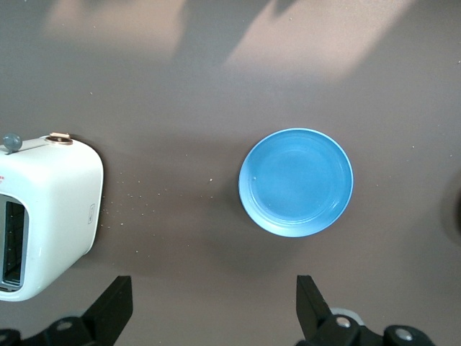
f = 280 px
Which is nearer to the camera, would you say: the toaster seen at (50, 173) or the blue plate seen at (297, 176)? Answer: The toaster is the nearer one.
